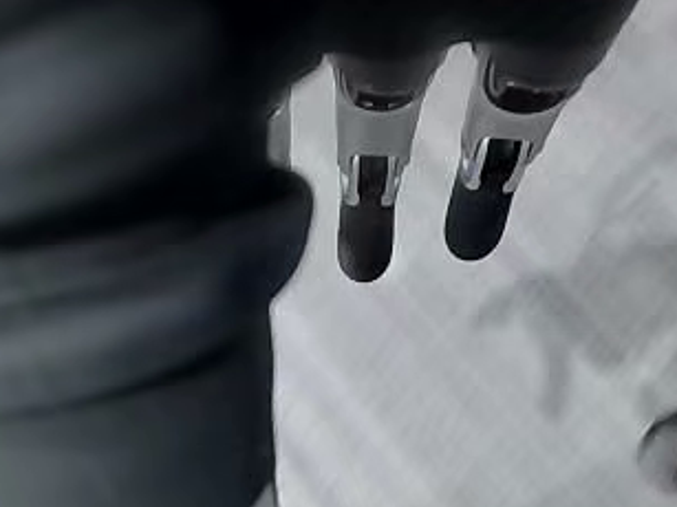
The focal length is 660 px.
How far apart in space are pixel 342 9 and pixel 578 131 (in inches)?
20.45

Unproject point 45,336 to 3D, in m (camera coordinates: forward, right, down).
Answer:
(0.056, -0.025, 0.007)

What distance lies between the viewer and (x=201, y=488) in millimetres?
67

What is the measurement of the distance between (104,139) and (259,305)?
2.1 centimetres

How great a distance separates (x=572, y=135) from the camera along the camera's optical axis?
547mm

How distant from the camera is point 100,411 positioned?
2.34 inches

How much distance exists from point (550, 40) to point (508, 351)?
1.559ft

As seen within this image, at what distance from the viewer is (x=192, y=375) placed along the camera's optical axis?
6.1 centimetres

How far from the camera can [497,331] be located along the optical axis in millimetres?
532

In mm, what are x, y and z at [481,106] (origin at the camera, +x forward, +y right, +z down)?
(119, 24, -24)

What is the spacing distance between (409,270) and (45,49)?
52.0cm

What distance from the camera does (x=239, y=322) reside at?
0.06 meters

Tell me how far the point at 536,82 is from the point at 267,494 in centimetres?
6.4

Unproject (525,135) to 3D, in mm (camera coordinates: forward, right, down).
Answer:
(127, 33, -20)

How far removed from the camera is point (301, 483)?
55.5 cm

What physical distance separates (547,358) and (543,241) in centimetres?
9.1

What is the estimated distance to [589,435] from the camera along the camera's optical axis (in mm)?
496

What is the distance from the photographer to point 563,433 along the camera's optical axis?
50.1 centimetres
